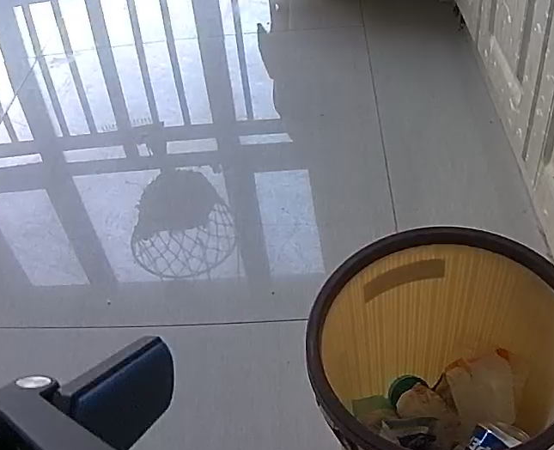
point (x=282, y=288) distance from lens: 91cm.
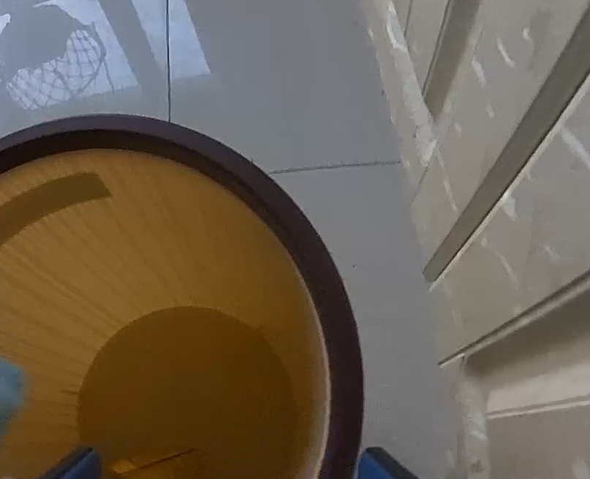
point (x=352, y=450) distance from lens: 19cm.
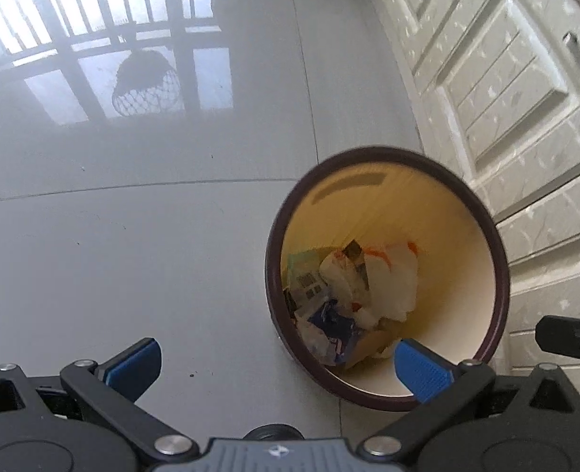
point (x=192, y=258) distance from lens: 54cm.
